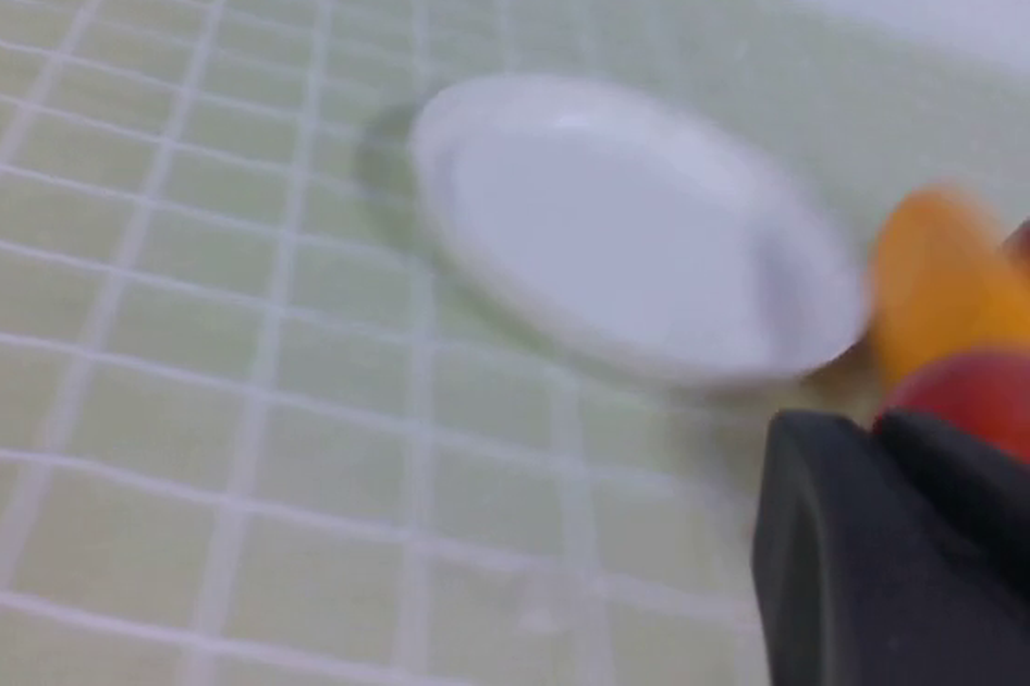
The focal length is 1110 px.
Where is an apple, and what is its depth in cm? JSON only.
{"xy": [975, 391], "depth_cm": 31.9}
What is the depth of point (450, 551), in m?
0.292
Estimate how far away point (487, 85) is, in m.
0.473
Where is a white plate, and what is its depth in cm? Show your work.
Position in the image: (624, 224)
Opposite edges: (413, 128), (856, 337)
Apparent size = sqrt((856 - 413)^2 + (337 - 128)^2) = 490 px
Physical size: about 18.0 cm
Depth = focal length * physical size / apparent size = 1110 * 18.0 / 490 = 40.8 cm
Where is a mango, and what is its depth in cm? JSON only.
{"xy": [938, 287], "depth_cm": 39.4}
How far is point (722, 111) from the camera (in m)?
0.571
